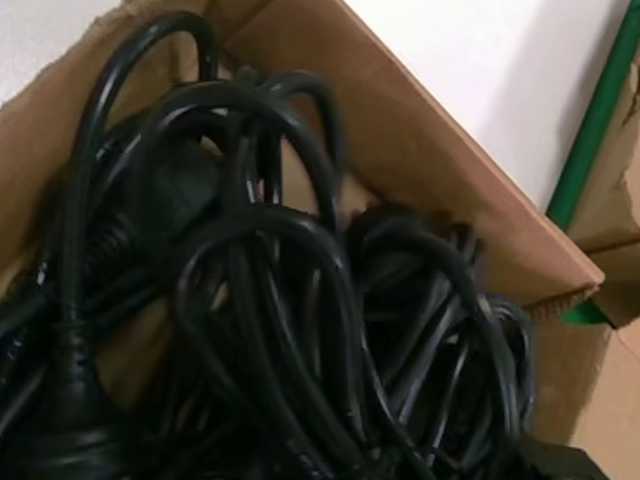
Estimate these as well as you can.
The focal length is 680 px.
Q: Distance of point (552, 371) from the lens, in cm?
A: 28.8 cm
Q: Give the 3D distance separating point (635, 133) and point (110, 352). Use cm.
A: 25.9 cm
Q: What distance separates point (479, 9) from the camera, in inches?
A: 14.1 in
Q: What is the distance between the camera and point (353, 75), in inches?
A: 9.7 in
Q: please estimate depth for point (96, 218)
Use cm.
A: 20.0 cm
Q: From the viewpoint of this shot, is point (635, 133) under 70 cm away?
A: Yes
